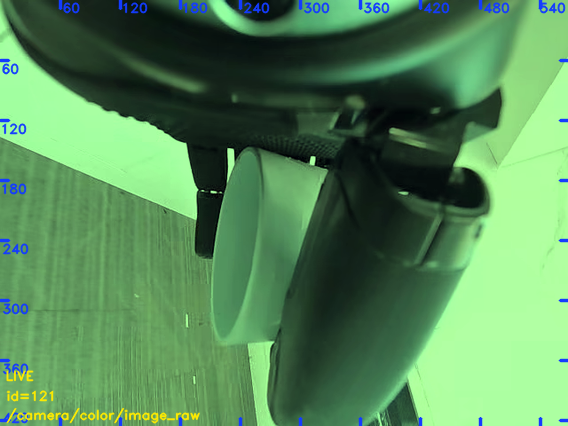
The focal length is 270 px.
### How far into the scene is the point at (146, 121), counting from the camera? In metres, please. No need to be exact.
0.07 meters

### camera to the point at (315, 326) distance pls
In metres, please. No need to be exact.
0.07 meters

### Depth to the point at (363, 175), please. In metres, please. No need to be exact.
0.05 meters

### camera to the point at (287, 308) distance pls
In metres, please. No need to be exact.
0.08 meters

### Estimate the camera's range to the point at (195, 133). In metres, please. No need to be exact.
0.08 meters

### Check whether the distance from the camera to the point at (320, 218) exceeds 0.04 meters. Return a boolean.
true

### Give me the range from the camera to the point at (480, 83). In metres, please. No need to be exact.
0.05 meters

